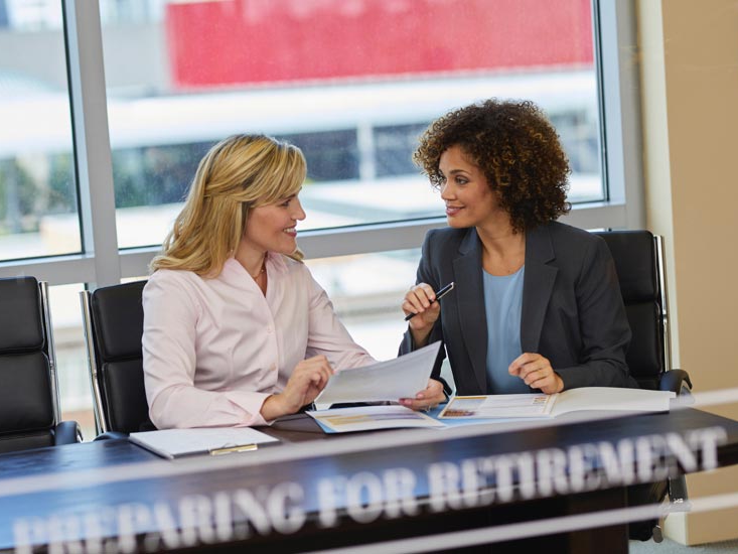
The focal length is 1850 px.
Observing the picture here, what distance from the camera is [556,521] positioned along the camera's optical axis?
3.22 metres

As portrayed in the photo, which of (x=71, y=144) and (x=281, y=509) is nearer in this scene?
(x=281, y=509)

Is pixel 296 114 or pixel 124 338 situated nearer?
pixel 124 338

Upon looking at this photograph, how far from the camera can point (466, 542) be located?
3667 mm

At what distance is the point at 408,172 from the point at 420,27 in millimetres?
481

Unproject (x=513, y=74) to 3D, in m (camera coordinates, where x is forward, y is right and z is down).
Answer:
(6.28, 0.49, -0.69)

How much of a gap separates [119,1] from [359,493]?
2.89 metres

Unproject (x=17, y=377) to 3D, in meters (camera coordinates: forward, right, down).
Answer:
(4.62, -0.88, 0.25)

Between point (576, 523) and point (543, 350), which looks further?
point (543, 350)

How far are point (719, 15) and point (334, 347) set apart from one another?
2098 mm

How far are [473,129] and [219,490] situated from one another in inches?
80.3

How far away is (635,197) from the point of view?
6402 mm

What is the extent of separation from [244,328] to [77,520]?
165cm

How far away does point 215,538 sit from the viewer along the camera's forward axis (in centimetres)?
271

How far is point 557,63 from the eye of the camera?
6.36m

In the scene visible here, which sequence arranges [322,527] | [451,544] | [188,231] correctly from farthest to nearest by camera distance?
[188,231], [451,544], [322,527]

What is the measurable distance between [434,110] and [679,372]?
176cm

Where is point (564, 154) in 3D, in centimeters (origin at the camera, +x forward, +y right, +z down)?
(493, 52, -33)

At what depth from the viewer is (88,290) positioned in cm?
517

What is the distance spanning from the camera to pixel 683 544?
249 inches

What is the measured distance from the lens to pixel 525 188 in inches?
182

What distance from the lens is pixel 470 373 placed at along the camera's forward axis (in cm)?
459

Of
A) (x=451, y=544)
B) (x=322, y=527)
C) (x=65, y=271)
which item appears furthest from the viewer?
(x=65, y=271)
